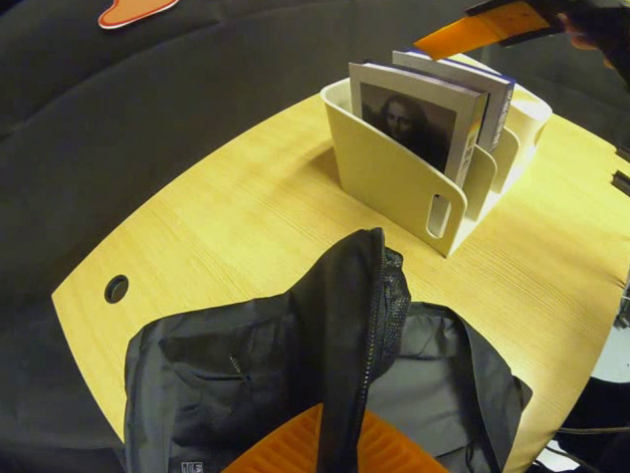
Between the point at (337, 101) and the point at (253, 166), the one that comes first in depth is the point at (337, 101).
The camera sees the point at (536, 278) at a depth of 34.8 cm.
The camera sees the point at (78, 155) at a depth of 39.8 cm.
